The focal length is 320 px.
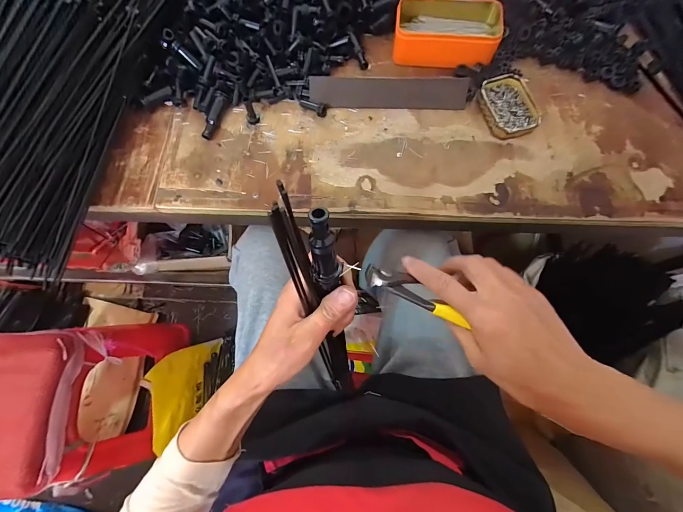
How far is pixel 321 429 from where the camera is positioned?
1.401ft

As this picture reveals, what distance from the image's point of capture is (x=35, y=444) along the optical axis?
581 mm

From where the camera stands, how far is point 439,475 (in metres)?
0.39

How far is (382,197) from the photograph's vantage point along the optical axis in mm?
413

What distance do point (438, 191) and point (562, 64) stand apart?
26.8 centimetres

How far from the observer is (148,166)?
432mm

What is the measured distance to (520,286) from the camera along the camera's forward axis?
0.846ft

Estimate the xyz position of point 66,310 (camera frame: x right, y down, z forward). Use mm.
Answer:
(-903, 178, 1041)

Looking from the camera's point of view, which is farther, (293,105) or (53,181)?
(293,105)

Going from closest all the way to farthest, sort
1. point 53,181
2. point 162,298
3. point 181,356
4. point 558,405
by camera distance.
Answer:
point 558,405 < point 53,181 < point 181,356 < point 162,298

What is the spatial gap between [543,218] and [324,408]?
384 millimetres

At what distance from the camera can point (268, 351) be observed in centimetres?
26.4

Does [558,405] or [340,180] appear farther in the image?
[340,180]

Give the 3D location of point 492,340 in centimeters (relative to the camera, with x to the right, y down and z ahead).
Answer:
(11.6, 6.5, 24.4)

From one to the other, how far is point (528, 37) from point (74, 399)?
1.04 m

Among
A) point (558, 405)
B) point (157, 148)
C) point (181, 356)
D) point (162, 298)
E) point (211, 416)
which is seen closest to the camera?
point (558, 405)

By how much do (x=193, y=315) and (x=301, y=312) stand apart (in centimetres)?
97.1

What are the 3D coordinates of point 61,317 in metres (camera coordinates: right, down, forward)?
(-0.907, 0.200, 1.030)

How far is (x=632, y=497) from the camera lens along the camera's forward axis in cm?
69.9

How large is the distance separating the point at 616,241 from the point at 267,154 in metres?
0.72

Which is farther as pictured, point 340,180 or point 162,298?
point 162,298

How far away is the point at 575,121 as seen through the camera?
0.43 meters

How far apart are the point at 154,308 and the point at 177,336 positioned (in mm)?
170
